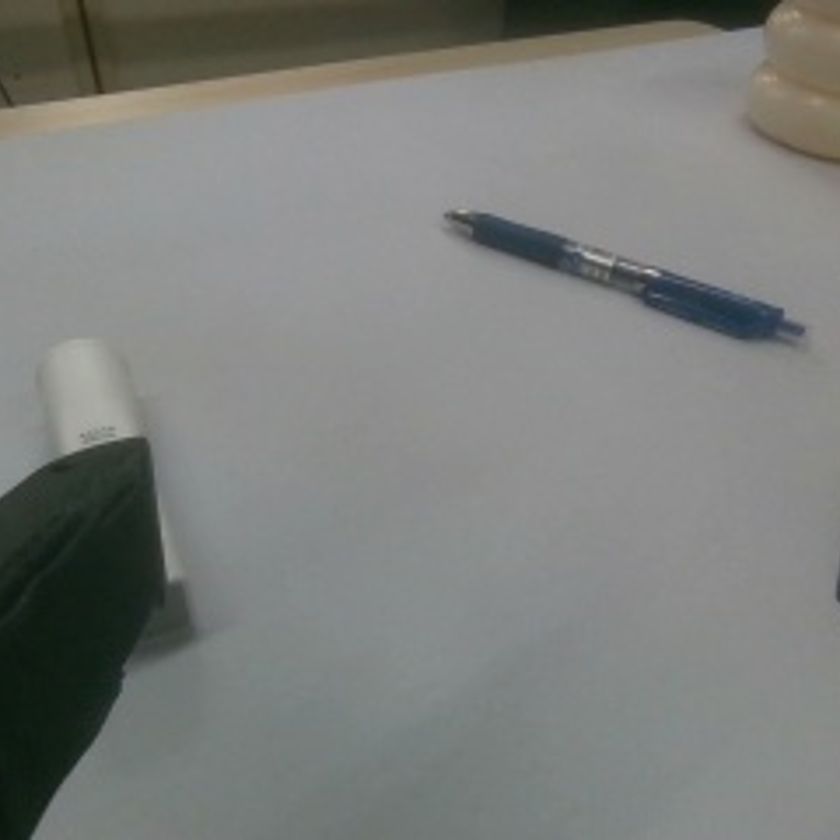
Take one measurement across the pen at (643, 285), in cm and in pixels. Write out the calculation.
Physical size ≈ 14.6 cm
Edge pixels: (447, 222), (800, 336)
Apparent size = √((800 − 447)² + (336 − 222)²) = 371 px
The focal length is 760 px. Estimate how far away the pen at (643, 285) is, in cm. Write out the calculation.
Distance from the camera = focal length × physical size / apparent size = 760 × 14.6 / 371 = 29.9 cm
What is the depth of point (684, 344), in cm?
26.9
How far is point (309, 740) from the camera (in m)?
0.156
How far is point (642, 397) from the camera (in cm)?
24.5
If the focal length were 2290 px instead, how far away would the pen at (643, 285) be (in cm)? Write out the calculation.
Distance from the camera = focal length × physical size / apparent size = 2290 × 14.6 / 371 = 90.1 cm
